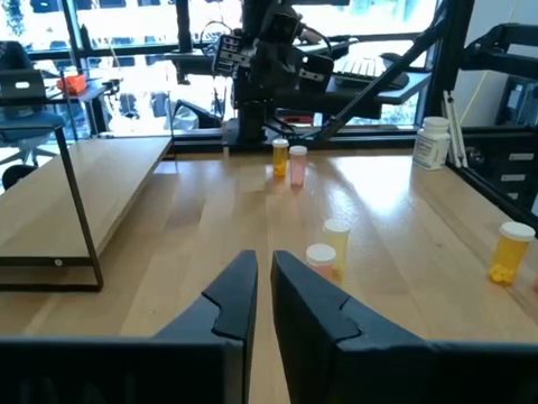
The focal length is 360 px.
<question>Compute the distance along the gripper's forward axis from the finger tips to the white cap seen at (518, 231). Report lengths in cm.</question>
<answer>23.1 cm</answer>
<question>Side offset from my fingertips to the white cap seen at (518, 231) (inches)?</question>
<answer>Right: 10.8 in</answer>
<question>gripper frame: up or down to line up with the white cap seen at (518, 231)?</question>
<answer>Down</answer>
